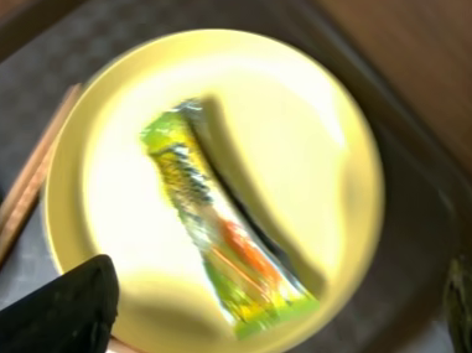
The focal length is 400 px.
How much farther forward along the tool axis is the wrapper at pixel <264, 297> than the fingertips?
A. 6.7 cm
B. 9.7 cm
B
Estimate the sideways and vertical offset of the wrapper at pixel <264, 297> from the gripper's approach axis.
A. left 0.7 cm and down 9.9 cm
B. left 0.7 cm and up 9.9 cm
A
